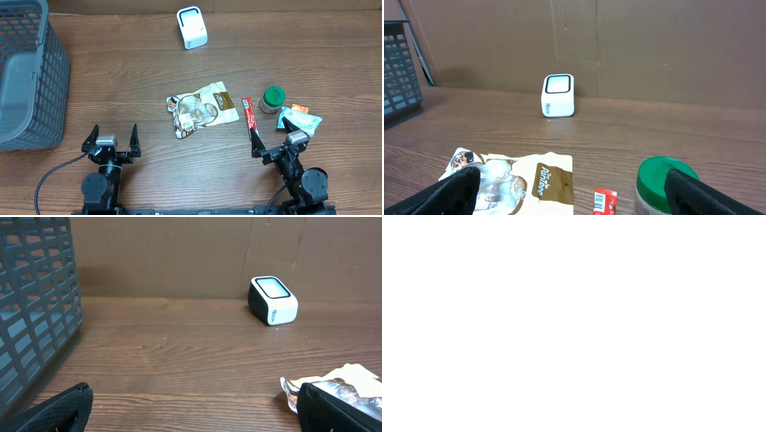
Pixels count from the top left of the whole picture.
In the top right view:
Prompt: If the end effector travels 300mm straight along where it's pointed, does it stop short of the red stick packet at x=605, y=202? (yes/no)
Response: No.

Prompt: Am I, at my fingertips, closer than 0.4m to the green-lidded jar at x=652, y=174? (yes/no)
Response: Yes.

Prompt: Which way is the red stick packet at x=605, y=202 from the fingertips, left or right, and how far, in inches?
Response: 1.8in right.

